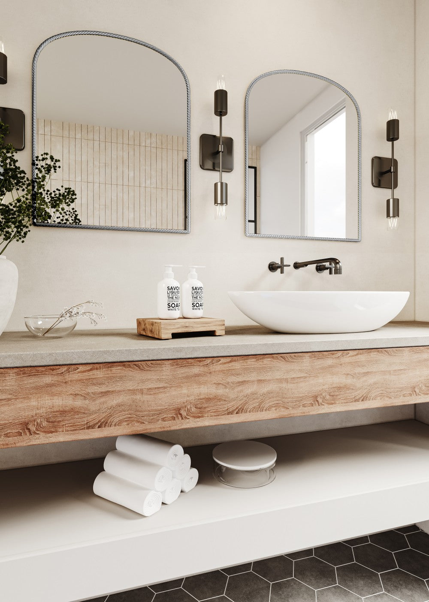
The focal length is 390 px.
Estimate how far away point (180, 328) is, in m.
1.200
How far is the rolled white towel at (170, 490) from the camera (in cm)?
113.8
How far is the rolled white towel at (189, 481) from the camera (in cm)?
121.7
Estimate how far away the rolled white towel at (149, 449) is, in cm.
119.1
